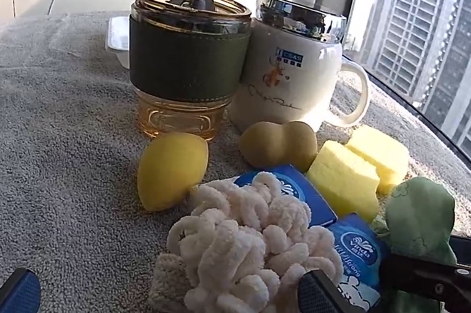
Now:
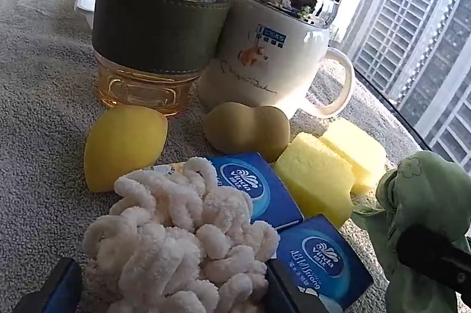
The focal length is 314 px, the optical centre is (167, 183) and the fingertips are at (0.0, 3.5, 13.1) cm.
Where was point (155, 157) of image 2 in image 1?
[200, 177]
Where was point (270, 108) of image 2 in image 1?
[297, 123]
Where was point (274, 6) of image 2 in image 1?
[289, 29]
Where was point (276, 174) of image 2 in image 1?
[309, 182]
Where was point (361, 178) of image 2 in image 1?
[386, 178]
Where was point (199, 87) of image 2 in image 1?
[231, 112]
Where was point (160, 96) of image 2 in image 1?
[196, 123]
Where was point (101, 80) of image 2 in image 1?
[141, 113]
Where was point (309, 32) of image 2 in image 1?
[323, 49]
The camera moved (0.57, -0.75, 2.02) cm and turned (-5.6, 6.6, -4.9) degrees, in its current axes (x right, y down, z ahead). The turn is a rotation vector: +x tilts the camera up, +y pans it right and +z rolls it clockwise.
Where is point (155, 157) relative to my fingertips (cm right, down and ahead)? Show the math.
In image 1: (200, 177)
Lens distortion: small
With the camera's turn undone = (200, 177) rotated by (5.6, -6.6, 4.9) degrees = (166, 148)
Disparity in x = 166 − 155 = 11 px
Pixels from centre = 166 − 167 = -1 px
Depth = (focal length × move right − pixels from centre × move ahead) ÷ disparity = (314 × 0.57 − (-1) × 2.02) ÷ 11 = (178.98 − (-2.02)) ÷ 11 = 181 ÷ 11 = 16.5 cm
Right of the camera = (x − centre x) × depth ÷ focal length = (155 − 167) × 16.5 ÷ 314 = -0.6 cm
Down from the camera = (y − centre y) × depth ÷ focal length = (157 − 183) × 16.5 ÷ 314 = -1.4 cm
From the fingertips = (right, down, depth) − fingertips = (-0.6, -1.4, 16.5) − (0.0, 3.5, 13.1) = (-0.6, -4.9, 3.4) cm
Would closing now pinch that exact spot? no
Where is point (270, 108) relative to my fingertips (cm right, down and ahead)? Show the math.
In image 1: (297, 123)
Lens distortion: too large to triangulate
Estimated depth ≈ 19.8 cm
Right of the camera ≈ 6.9 cm
Down from the camera ≈ -5.0 cm
From the fingertips = (right, down, depth) − fingertips = (6.9, -5.0, 19.8) − (0.0, 3.5, 13.1) = (6.9, -8.5, 6.7) cm
Would closing now pinch that exact spot? no
